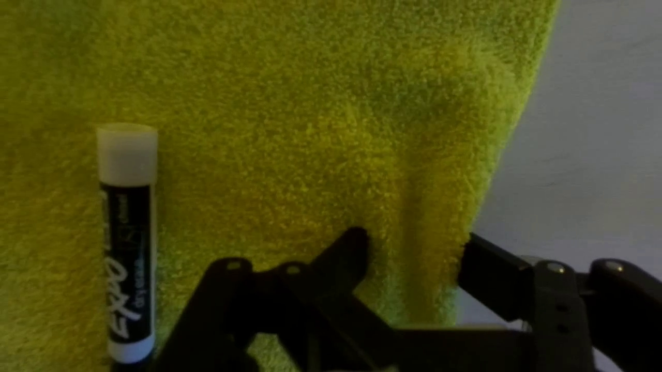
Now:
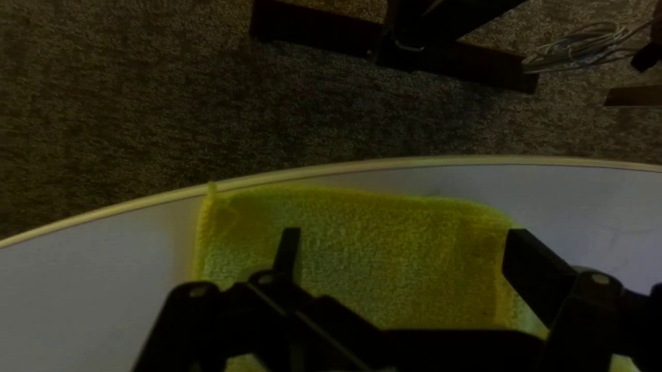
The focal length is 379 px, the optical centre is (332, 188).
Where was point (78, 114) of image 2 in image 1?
out of view
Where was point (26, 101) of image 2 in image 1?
out of view
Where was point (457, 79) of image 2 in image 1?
out of view
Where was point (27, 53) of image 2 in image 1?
out of view
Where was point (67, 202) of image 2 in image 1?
out of view
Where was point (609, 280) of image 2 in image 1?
on the gripper
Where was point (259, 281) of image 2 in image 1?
on the gripper
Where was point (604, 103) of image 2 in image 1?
out of view
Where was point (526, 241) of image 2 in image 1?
on the gripper
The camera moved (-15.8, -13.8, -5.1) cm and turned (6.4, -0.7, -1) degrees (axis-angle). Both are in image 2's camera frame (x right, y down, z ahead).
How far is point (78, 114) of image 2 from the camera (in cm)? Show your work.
Match in image 1: out of view, so can't triangulate
Estimated depth: about 92.6 cm
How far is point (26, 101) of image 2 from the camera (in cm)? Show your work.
Match in image 1: out of view, so can't triangulate
Estimated depth: about 91.6 cm
